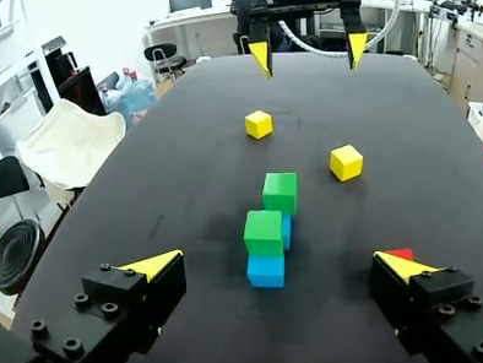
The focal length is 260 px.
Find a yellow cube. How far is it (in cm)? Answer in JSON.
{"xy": [345, 158], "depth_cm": 31.0}
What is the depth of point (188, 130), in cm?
45.1
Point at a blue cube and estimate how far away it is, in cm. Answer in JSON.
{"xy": [266, 269], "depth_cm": 21.0}
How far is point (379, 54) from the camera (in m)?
0.695
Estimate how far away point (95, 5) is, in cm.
163.5
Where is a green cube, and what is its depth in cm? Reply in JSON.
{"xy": [280, 191], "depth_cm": 24.1}
